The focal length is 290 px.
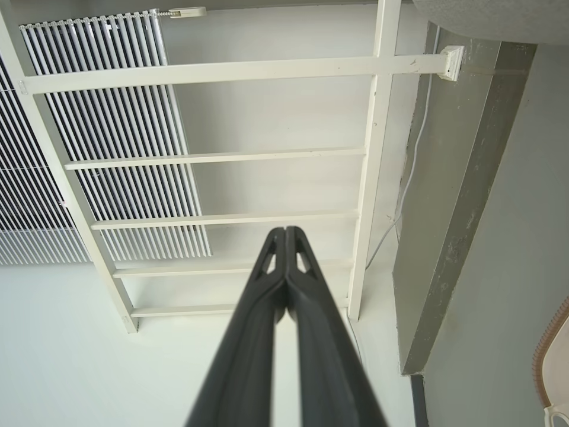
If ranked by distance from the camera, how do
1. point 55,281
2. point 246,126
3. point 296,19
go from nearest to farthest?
point 296,19 → point 246,126 → point 55,281

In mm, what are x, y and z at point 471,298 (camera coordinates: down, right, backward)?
(224, 491, -768)

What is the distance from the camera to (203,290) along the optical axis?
3.620ft

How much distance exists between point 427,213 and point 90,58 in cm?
99.2

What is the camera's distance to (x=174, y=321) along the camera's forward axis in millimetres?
1113

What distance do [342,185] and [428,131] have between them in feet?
1.172

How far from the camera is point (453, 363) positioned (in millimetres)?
869

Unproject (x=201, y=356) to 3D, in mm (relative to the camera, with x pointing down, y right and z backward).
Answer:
(537, -313, -1079)

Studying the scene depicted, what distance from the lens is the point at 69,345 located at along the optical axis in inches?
42.46

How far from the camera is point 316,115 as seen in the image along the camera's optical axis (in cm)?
96.0

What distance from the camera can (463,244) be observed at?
2.477 feet

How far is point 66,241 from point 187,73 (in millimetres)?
883

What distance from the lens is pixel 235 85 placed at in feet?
2.965

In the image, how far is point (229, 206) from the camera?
1122mm

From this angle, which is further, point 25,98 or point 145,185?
point 145,185

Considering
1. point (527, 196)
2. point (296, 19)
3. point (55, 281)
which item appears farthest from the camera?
point (55, 281)

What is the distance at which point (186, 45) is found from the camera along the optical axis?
2.766ft

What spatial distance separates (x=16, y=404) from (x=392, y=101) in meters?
1.729

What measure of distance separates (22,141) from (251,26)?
2.575ft

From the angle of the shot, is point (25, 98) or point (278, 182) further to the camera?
point (278, 182)

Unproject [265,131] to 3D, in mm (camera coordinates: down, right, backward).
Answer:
(-276, -64, -982)

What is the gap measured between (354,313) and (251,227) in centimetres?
50.8

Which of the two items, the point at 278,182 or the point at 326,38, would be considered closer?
the point at 326,38
